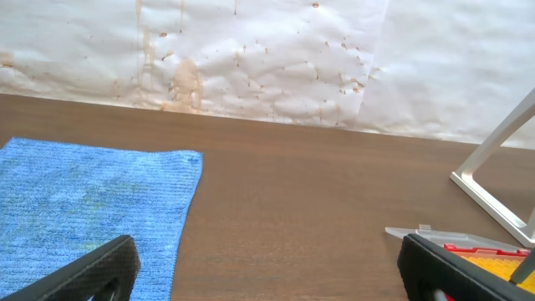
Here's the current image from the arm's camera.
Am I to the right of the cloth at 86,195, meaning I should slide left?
yes
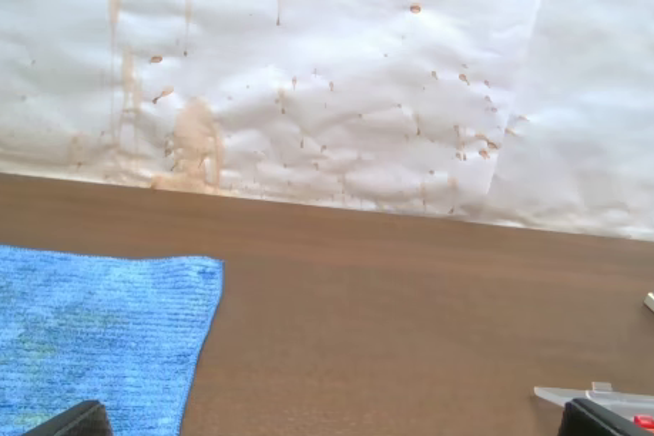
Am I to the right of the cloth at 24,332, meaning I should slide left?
yes
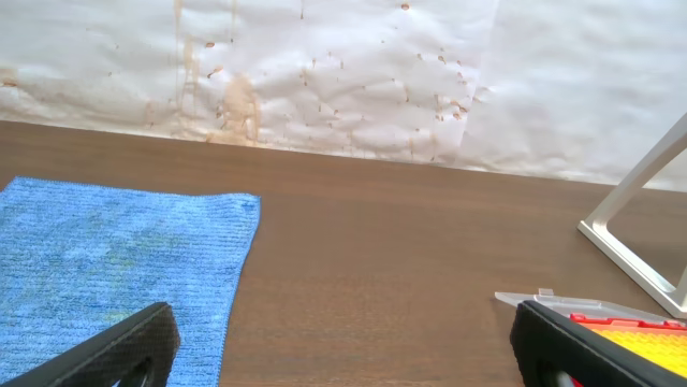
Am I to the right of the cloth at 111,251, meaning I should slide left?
yes
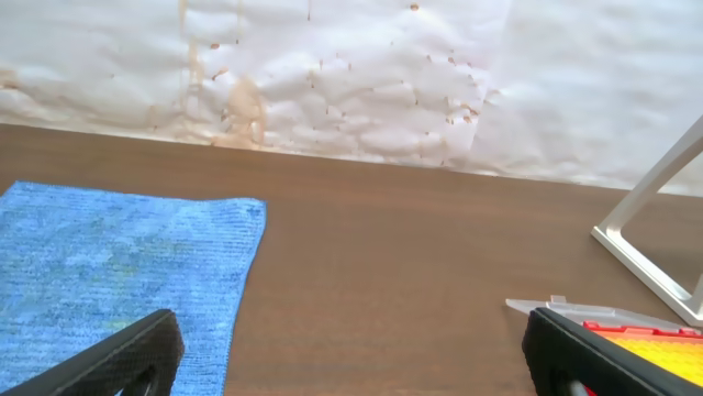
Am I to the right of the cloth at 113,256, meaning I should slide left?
yes
